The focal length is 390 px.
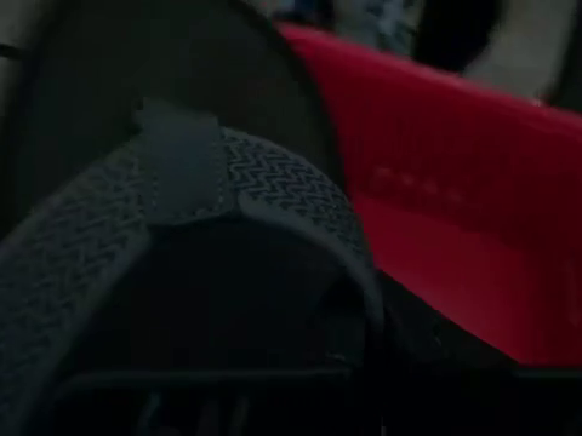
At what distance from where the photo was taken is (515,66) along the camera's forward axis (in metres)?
2.21

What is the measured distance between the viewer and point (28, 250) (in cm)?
7.6

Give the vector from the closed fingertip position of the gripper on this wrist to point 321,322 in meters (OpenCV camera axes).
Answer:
(-0.015, -0.001, -0.036)

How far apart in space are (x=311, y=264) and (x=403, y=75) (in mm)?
337

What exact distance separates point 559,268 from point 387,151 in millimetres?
259

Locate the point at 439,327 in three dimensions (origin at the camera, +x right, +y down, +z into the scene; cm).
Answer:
(2.7, 2.0, 6.8)

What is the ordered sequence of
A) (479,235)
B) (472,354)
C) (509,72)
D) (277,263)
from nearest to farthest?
(472,354)
(277,263)
(479,235)
(509,72)

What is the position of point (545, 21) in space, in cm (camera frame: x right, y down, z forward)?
(175.5, -136.6, 254.7)

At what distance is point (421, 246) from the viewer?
0.48 m

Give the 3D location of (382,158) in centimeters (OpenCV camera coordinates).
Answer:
(10.9, -7.1, 46.0)

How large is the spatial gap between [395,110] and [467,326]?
257 millimetres

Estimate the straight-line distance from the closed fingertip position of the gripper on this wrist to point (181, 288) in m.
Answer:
0.05

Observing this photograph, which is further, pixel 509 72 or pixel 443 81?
pixel 509 72

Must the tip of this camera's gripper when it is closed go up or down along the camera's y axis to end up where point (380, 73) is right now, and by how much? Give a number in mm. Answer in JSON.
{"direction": "up", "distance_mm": 161}

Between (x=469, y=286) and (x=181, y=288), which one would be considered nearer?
(x=181, y=288)

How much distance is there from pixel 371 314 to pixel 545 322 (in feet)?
1.52

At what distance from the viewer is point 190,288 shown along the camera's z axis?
9.5 cm

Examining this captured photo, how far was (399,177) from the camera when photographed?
473 mm

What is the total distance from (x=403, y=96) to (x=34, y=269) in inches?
14.82

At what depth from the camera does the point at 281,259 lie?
8.9cm

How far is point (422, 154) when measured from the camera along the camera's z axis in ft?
1.43

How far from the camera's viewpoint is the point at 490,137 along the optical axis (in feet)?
1.29

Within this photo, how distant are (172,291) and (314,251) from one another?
0.115ft

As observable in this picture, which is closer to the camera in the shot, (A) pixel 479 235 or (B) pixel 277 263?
(B) pixel 277 263

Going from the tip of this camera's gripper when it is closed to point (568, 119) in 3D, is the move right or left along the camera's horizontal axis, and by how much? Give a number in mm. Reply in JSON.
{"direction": "right", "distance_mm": 254}

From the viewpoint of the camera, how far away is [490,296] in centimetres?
45.5

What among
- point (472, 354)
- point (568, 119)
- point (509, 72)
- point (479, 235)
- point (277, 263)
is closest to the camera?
point (472, 354)
